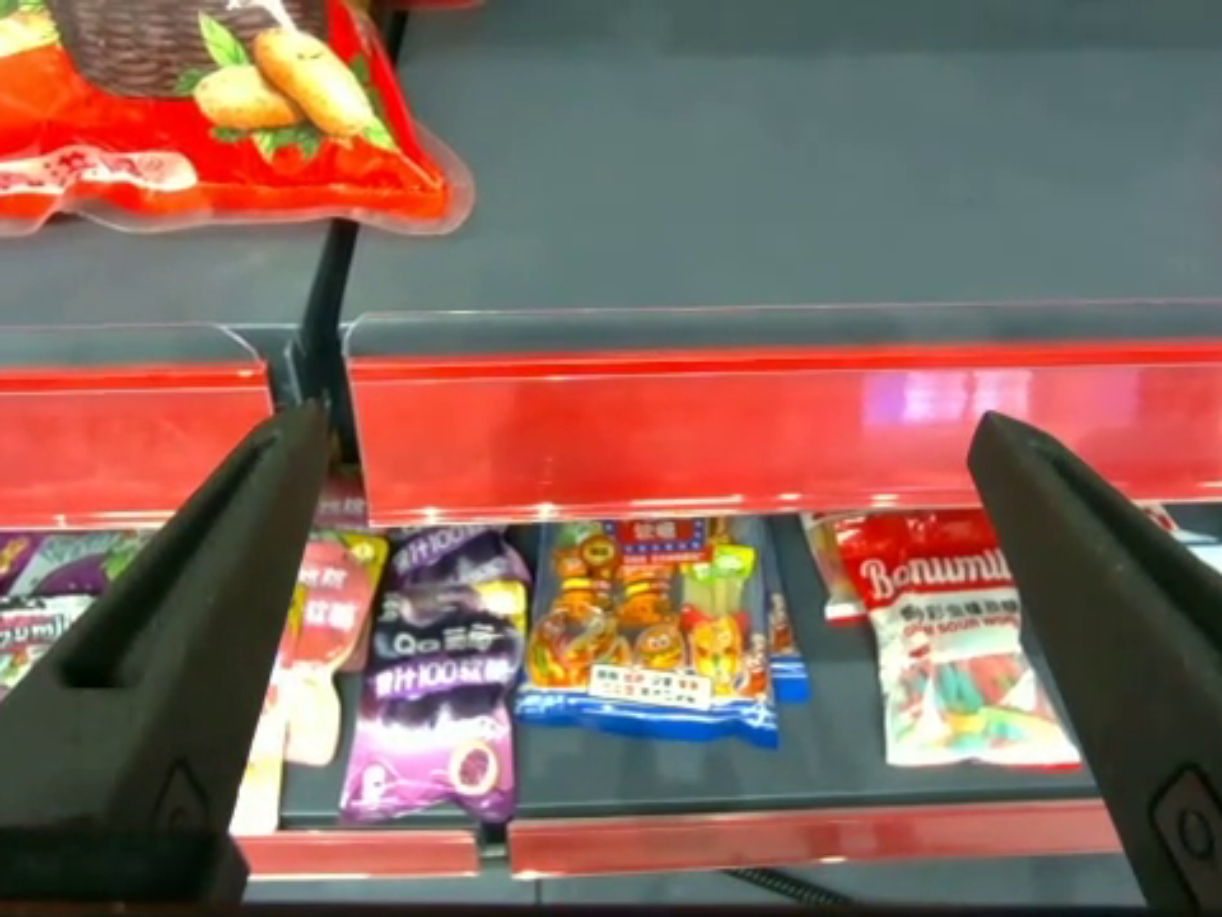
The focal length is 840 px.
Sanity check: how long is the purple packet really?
13.2 centimeters
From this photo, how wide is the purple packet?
8.9 centimeters
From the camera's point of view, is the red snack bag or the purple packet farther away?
The purple packet
